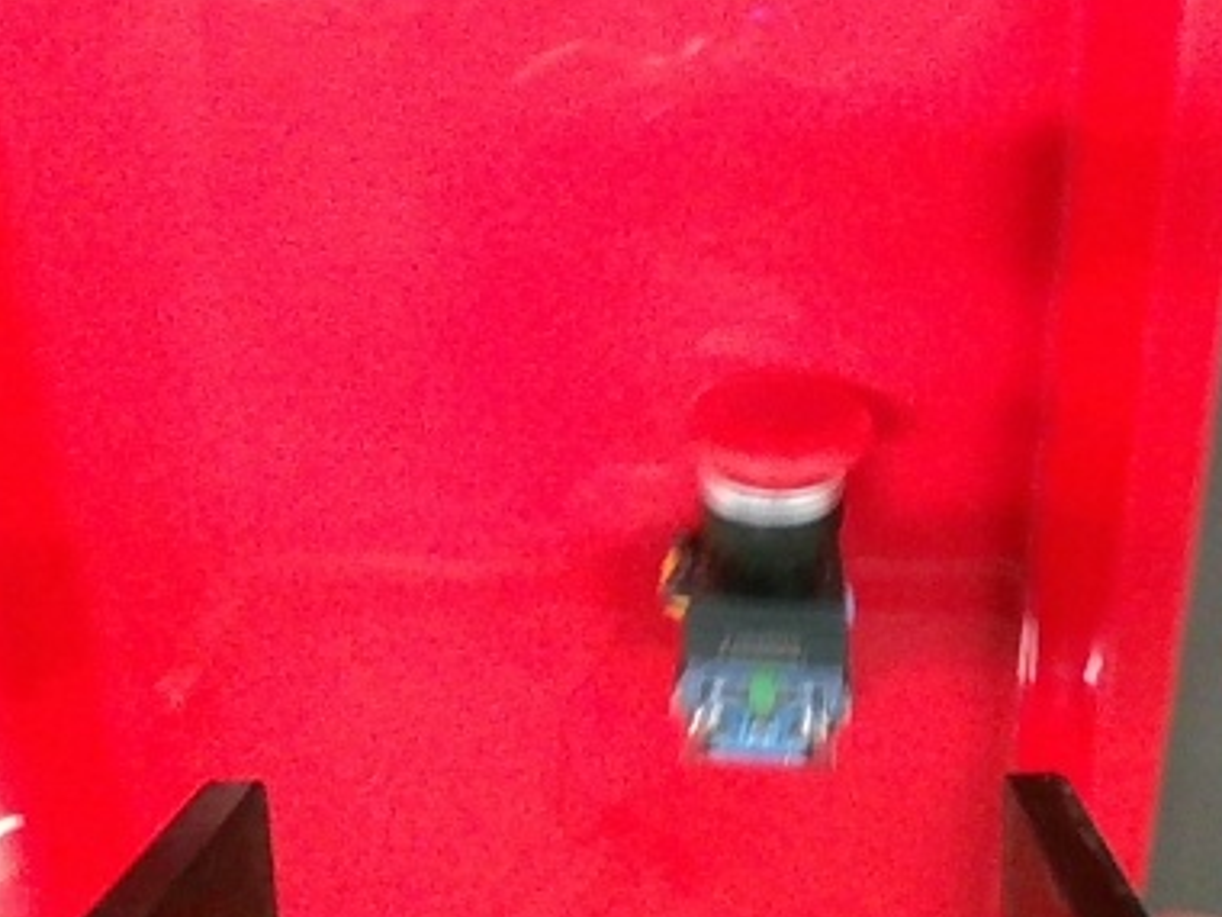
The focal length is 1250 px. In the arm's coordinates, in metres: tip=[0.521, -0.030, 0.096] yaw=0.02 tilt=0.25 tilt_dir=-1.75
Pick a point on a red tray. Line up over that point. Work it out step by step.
Red tray: pixel (307, 91)
Spot straight below the gripper: (698, 499)
Error right in the picture ≈ -0.075 m
Error up in the picture ≈ 0.089 m
Picture right, in the arm's axes = (cos(yaw), sin(yaw)) = (cos(0.02), sin(0.02)) = (1.000, 0.020)
Picture up, in the arm's axes = (-sin(yaw), cos(yaw)) = (-0.020, 1.000)
Move = error right × picture right + error up × picture up = -0.075 × (1.000, 0.020) + 0.089 × (-0.020, 1.000) = (-0.077, 0.087) m
New position = tip + move = (0.521, -0.030) + (-0.077, 0.087) = (0.444, 0.057) m
Distance to move = √((-0.077)² + 0.087²) = 0.116 m
Lined up before moving (within 0.02 m)? 0.116 ≥ 0.02, so no
